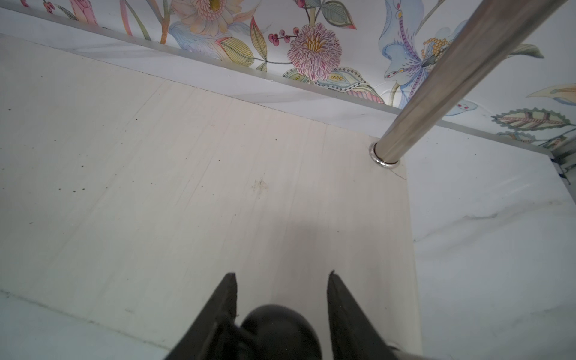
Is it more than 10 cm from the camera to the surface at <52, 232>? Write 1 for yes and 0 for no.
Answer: 1
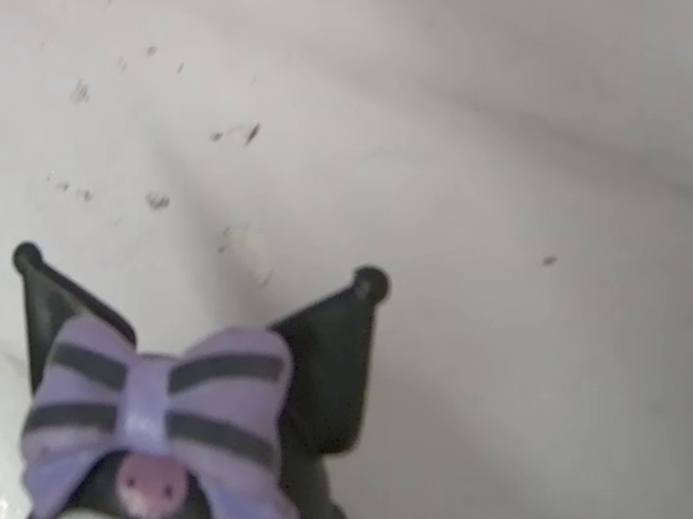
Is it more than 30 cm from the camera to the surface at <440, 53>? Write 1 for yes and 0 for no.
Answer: 0
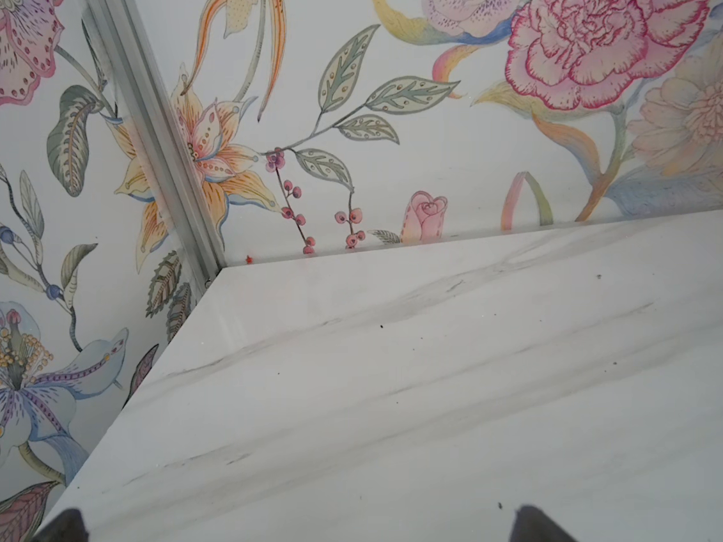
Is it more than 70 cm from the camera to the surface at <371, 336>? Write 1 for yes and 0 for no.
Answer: 0
